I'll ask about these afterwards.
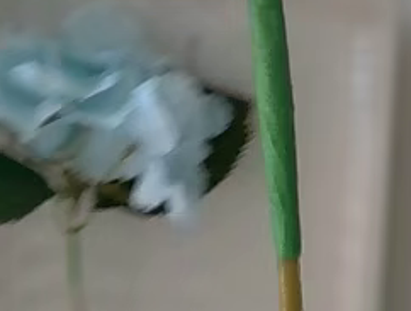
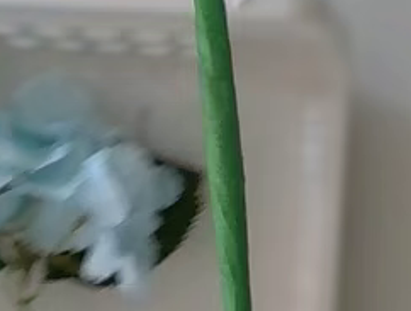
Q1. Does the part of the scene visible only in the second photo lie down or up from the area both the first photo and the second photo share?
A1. up

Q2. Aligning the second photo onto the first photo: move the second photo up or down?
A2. up

